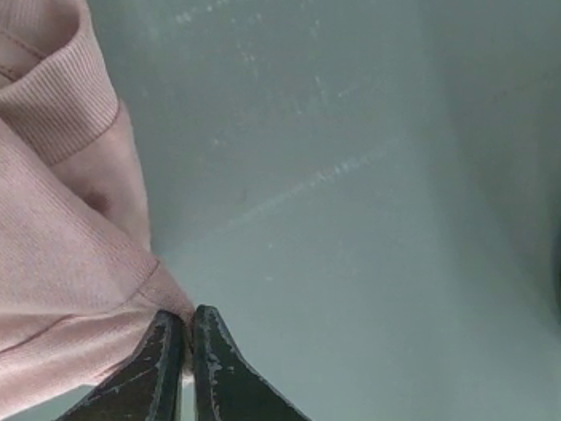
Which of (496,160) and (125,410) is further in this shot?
(496,160)

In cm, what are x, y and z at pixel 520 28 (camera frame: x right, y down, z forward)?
(6.6, -5.0, 18.3)

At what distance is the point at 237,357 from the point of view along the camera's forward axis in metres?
0.108

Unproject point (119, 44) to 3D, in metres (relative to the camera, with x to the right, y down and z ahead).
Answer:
(-0.040, -0.041, 0.151)

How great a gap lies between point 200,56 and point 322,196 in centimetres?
5.7

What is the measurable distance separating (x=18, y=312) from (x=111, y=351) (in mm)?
27

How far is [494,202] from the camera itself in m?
0.211

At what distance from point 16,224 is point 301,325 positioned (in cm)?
10.3

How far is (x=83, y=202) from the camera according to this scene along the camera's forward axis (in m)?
0.151

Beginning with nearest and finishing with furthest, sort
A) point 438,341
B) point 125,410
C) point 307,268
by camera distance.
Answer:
point 125,410, point 307,268, point 438,341

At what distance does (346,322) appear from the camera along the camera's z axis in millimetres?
217

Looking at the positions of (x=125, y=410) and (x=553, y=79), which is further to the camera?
(x=553, y=79)

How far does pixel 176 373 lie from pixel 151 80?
83 millimetres

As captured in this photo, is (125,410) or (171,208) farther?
(171,208)

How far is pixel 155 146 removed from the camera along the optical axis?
0.546 ft

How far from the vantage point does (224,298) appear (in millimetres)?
197

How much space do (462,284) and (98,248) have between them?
132 millimetres

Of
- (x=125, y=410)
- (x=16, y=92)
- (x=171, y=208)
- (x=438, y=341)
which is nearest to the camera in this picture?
(x=125, y=410)

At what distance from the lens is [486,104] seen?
0.192m

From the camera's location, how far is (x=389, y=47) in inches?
6.84

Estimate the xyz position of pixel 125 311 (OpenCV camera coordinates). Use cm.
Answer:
(-4.0, 2.6, 15.8)

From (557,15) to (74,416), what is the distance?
0.169 meters

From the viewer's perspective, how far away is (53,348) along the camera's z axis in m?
0.161
